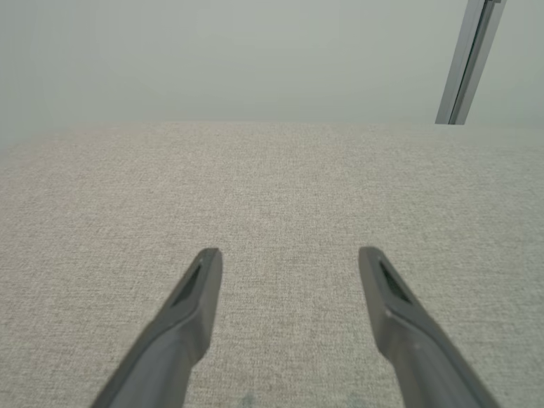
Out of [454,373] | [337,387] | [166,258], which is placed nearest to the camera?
[454,373]

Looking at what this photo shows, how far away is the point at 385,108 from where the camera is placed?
0.638 m

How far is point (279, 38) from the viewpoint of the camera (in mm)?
573

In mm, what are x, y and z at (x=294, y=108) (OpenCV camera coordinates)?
(41, -176, 644)

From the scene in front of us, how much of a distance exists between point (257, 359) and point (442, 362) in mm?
118

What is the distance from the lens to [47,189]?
29.8 centimetres

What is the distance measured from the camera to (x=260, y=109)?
64.8 centimetres

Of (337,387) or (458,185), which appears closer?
(337,387)

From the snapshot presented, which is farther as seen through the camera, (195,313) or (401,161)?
(401,161)

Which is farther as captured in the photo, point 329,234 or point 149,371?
point 329,234

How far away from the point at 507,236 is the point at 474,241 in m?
0.024

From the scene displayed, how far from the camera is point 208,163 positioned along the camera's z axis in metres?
0.316

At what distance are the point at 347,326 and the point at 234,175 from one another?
0.539ft

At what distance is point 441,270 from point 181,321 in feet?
0.557

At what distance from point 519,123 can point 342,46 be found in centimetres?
38.7

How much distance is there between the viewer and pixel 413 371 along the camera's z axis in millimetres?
65

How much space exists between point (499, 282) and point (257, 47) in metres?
0.523

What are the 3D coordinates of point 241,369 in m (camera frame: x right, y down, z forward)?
(-0.015, 0.077, 0.161)

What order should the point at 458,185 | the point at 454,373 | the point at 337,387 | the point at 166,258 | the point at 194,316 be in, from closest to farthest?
the point at 454,373, the point at 194,316, the point at 337,387, the point at 166,258, the point at 458,185

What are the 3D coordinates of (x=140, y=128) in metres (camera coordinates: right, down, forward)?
(-0.150, -0.086, 0.407)

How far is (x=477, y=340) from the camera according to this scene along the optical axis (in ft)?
0.532

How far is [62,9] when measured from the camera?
1.825 ft

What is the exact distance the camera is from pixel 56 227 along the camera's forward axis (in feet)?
0.828
